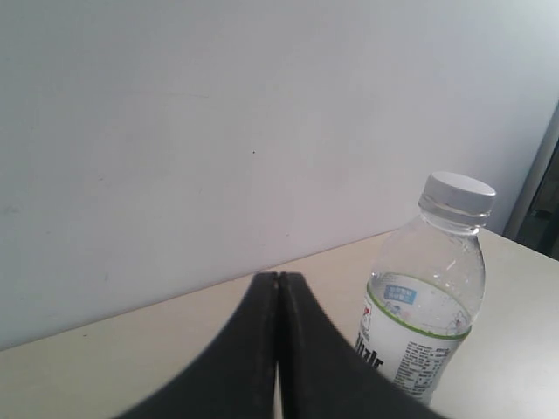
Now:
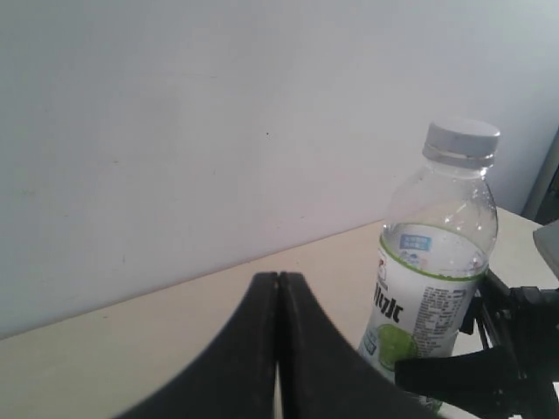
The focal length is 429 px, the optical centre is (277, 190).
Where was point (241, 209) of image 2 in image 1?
[227, 226]
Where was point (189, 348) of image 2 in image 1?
[170, 368]
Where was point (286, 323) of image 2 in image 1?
on the gripper
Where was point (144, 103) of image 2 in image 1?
[131, 120]
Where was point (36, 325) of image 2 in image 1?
[14, 343]
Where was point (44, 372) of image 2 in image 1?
[21, 392]
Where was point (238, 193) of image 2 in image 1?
[224, 210]
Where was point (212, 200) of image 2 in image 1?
[198, 217]
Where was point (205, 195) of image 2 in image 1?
[191, 212]
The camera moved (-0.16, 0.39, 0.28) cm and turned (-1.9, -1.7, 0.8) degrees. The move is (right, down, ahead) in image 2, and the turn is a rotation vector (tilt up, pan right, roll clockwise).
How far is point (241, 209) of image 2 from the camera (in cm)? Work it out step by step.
Same point in image 1: (227, 226)
Lens distortion: small
With the camera's turn undone = (227, 226) rotated by (1.9, 1.7, -0.8) degrees = (240, 212)
Parallax in y = 212 − 209 = 3 px, too small to triangulate
Estimated depth ≈ 49.1 cm
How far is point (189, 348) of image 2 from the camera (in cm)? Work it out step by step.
Same point in image 1: (170, 368)
Lens distortion: small
With the camera's turn undone = (170, 368) rotated by (1.9, 1.7, -0.8) degrees = (187, 352)
Parallax in y = 352 − 348 = 4 px, too small to triangulate
Estimated depth ≈ 38.0 cm
